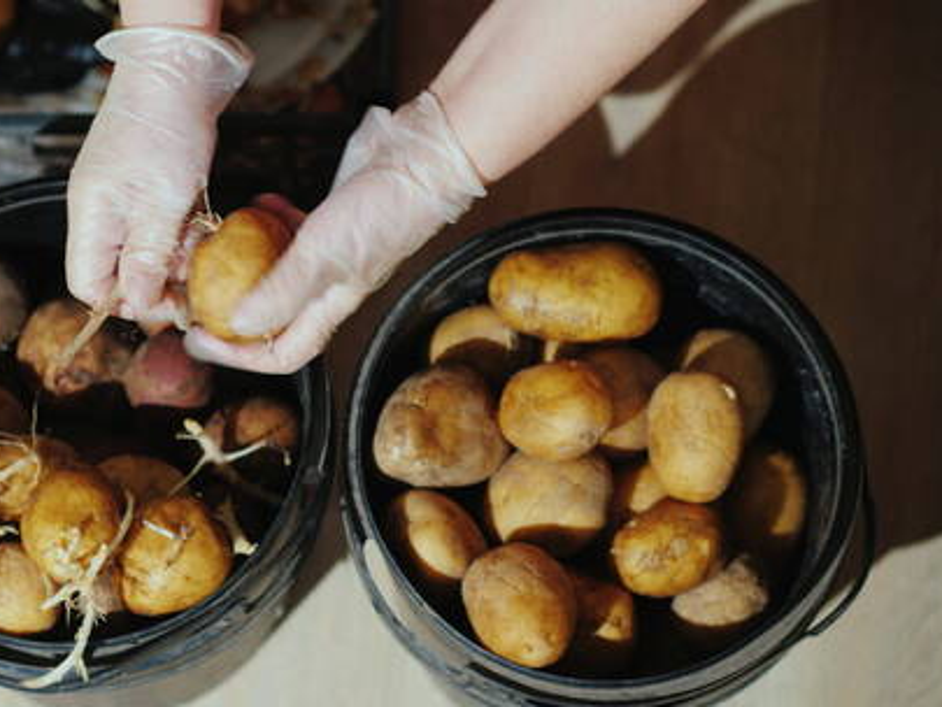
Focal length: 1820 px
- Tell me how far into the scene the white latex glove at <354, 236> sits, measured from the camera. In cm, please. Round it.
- 99 cm
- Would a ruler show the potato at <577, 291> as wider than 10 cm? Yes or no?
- no
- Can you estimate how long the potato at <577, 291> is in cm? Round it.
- 9 cm
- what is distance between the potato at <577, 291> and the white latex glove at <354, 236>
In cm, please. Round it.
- 13 cm
